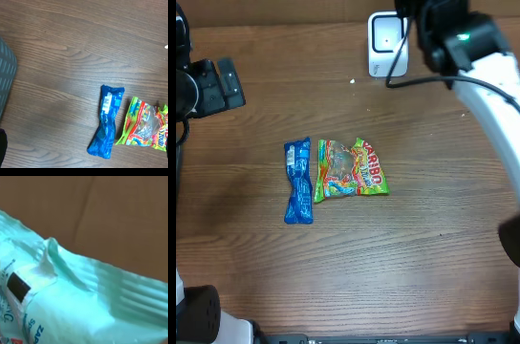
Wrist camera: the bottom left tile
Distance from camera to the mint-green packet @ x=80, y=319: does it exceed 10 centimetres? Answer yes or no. no
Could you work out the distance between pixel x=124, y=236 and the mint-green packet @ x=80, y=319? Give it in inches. The distance is about 8.5 inches.
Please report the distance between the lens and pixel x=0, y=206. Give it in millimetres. Its depth is about 266 millimetres.
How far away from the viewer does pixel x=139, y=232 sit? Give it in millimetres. Estimated at 282 millimetres.
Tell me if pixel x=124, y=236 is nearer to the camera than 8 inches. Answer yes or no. no
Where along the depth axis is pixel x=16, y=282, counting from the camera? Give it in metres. About 0.087 metres from the camera.
